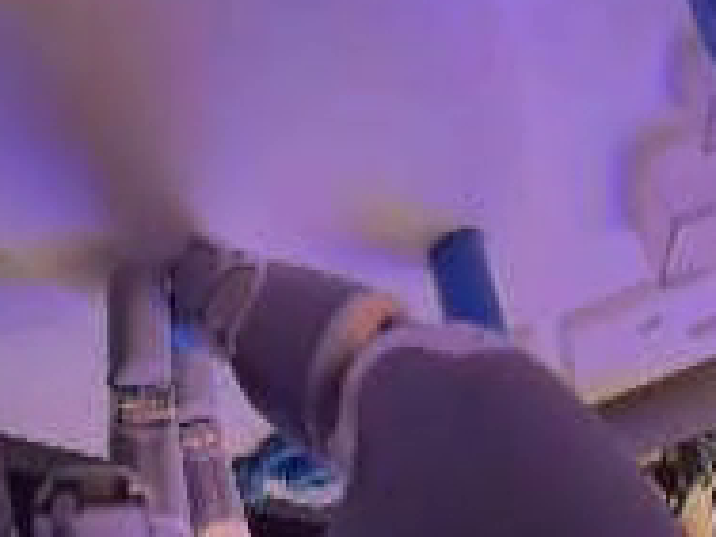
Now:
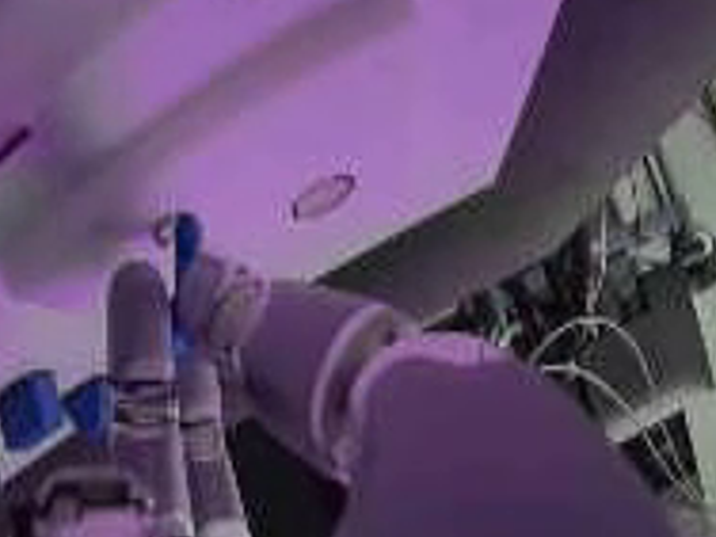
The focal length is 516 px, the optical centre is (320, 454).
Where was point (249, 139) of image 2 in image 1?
[699, 291]
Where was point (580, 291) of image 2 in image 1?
out of view
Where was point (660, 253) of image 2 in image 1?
out of view
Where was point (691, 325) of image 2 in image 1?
out of view
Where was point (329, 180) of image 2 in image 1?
[706, 320]
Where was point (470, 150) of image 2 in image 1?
out of view
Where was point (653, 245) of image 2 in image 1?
out of view
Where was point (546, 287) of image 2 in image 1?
out of view
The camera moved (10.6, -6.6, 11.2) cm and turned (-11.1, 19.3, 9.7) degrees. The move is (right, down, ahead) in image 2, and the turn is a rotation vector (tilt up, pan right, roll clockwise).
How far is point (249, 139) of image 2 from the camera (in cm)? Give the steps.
In image 1: (699, 291)
Lens distortion: too large to triangulate
Estimated depth ≈ 11.6 cm
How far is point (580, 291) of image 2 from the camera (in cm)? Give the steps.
In image 1: out of view, so can't triangulate
Estimated depth ≈ 65.2 cm
